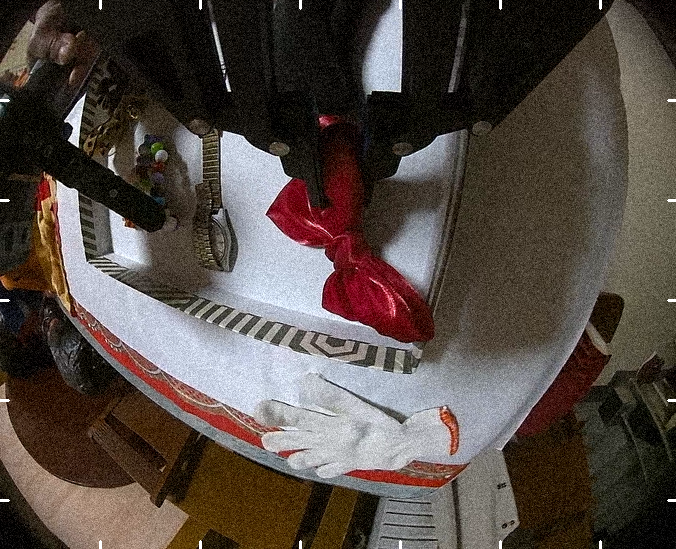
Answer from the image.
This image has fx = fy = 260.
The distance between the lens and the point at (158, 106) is 0.146 m.
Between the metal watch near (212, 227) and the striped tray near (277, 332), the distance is 0.081 m.
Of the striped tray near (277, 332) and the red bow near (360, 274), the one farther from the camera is the striped tray.
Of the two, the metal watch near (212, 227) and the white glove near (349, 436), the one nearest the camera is the metal watch.
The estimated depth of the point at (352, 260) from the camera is 0.116 m.
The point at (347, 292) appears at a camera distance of 0.120 m.
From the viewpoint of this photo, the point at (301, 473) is 0.259 m away.
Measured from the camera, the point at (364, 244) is 0.118 m away.
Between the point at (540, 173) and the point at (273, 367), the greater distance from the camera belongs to the point at (273, 367).
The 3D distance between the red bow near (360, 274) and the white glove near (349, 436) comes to 0.159 m.
